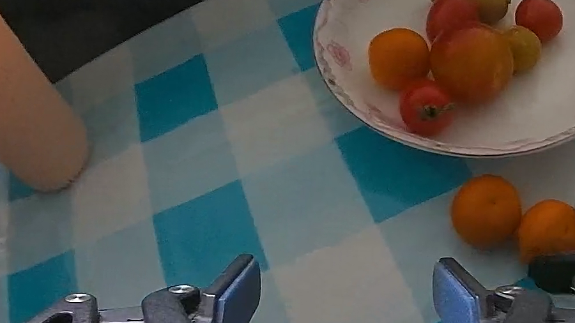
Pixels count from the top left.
Input: If the peach ribbed cylinder at (36, 136) were pulled directly toward the red tomato at (427, 108), would it move to the right or left in the image?
Output: right
Input: With x increasing to the right across the image, is the x-coordinate of the peach ribbed cylinder at (36, 136) greater than that of the red tomato at (427, 108)?
Output: no
